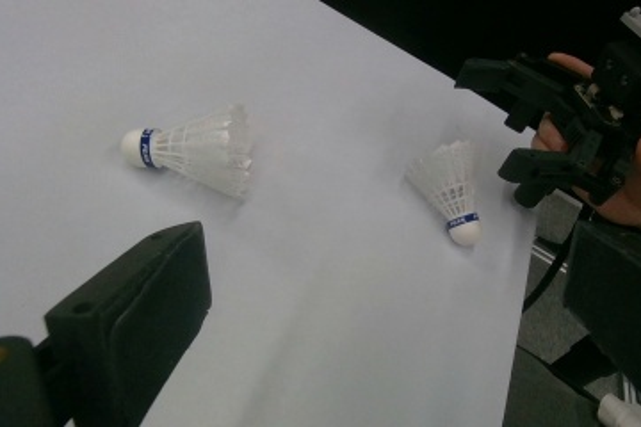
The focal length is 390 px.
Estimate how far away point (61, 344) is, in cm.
5.5
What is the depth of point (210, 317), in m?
0.224
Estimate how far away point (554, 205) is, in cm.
150.7
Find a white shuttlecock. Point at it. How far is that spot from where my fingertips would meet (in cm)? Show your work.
Where the fingertips would meet: pixel (380, 239), depth ≈ 11.4 cm
White shuttlecock: pixel (202, 148), depth ≈ 23.6 cm
Forward = object depth − fingertip depth = 23.6 − 11.4 = 12.2 cm
Right of the fingertips ≈ -9.9 cm
Down from the fingertips ≈ -4.7 cm
Distance = √(forward² + right² + down²) = √(12.2² + (-9.9)² + (-4.7)²) = 16.4 cm
